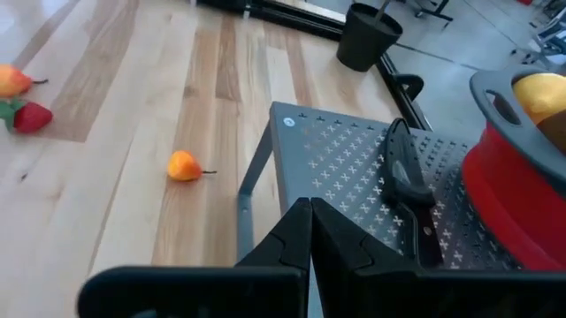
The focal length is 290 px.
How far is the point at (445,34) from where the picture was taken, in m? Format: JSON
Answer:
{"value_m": 4.097}
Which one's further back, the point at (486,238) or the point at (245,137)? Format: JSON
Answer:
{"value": "point at (245,137)"}
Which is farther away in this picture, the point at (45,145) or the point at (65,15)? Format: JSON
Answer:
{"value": "point at (65,15)"}
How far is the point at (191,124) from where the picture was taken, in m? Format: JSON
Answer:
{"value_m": 0.369}
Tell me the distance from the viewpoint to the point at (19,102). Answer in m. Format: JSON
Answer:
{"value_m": 0.275}
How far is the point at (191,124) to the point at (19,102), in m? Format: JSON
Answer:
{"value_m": 0.166}
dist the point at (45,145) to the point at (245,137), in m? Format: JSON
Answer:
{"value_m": 0.214}
